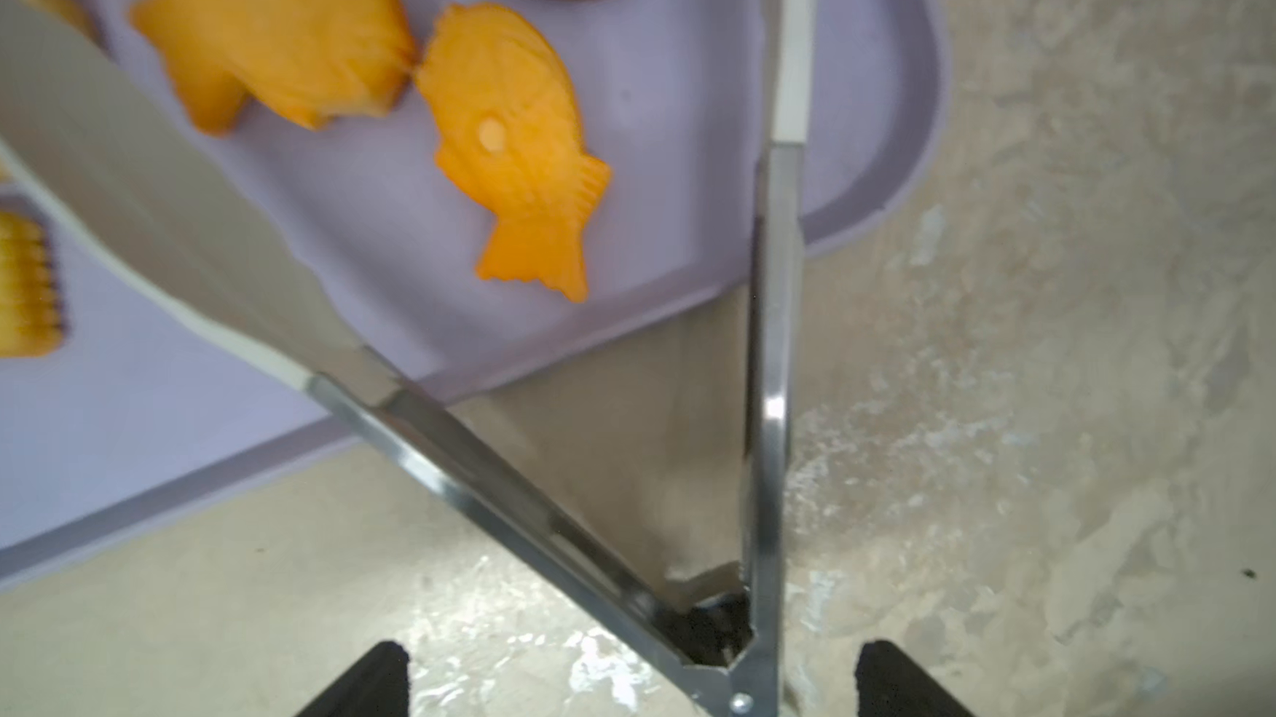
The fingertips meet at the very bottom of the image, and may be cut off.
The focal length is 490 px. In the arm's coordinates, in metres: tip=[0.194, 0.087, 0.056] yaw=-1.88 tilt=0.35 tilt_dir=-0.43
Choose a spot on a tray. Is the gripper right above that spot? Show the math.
Tray: at (662, 116)
Going straight down, the gripper lands at: (631, 561)
Offset right in the picture: about 0.007 m
Offset up in the picture: about 0.115 m
Picture right, in the arm's axes = (cos(yaw), sin(yaw)) = (cos(-1.88), sin(-1.88)) = (-0.304, -0.953)
Picture up, in the arm's axes = (-sin(yaw), cos(yaw)) = (0.953, -0.304)
Move = offset right * picture right + offset up * picture up = 0.007 * (-0.304, -0.953) + 0.115 * (0.953, -0.304) = (0.107, -0.042) m
New position = tip + move = (0.194, 0.087) + (0.107, -0.042) = (0.301, 0.045) m
Length of the move = sqrt(0.107^2 + (-0.042)^2) = 0.115 m
Lined up (within 0.02 m)? 0.115 >= 0.02, so no
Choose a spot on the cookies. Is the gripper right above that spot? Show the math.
Cookies: at (509, 138)
Going straight down, the gripper lands at: (631, 561)
Offset right in the picture: about -0.029 m
Offset up in the picture: about 0.103 m
Picture right, in the arm's axes = (cos(yaw), sin(yaw)) = (cos(-1.88), sin(-1.88)) = (-0.304, -0.953)
Picture up, in the arm's axes = (-sin(yaw), cos(yaw)) = (0.953, -0.304)
Move = offset right * picture right + offset up * picture up = -0.029 * (-0.304, -0.953) + 0.103 * (0.953, -0.304) = (0.107, -0.004) m
New position = tip + move = (0.194, 0.087) + (0.107, -0.004) = (0.301, 0.083) m
Length of the move = sqrt(0.107^2 + (-0.004)^2) = 0.107 m
Lined up (within 0.02 m)? 0.107 >= 0.02, so no
